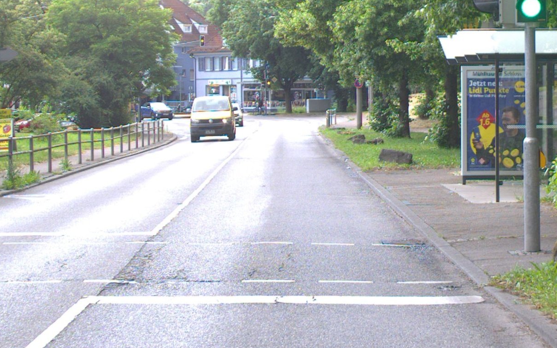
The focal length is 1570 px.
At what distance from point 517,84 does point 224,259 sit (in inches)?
523

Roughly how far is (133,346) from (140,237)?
877 cm

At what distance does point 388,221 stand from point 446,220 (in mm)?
1112

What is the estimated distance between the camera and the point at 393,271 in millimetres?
15373

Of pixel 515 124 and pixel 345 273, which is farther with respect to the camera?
pixel 515 124

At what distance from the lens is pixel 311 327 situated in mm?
11428

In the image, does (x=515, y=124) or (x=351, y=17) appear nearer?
(x=515, y=124)

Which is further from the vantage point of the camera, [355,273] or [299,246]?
[299,246]

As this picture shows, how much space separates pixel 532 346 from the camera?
10.4m

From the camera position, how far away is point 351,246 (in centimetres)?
1827

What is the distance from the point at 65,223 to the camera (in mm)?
21873

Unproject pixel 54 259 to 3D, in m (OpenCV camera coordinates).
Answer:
(-2.39, 0.90, 16.80)

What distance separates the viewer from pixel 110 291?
45.0 ft

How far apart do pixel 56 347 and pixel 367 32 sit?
3214 cm

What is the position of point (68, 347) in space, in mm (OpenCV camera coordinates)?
(-1401, 1147, 10548)

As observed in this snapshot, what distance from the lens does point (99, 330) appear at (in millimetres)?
11302

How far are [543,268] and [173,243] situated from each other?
5.19 metres

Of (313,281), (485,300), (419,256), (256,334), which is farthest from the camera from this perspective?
(419,256)

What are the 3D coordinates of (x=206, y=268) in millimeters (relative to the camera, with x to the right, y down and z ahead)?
(-717, 937, 15697)

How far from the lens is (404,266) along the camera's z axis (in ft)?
52.7

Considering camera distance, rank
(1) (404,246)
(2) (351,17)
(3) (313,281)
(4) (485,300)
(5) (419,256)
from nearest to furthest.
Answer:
1. (4) (485,300)
2. (3) (313,281)
3. (5) (419,256)
4. (1) (404,246)
5. (2) (351,17)

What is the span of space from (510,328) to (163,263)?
5622mm

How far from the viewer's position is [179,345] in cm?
1056
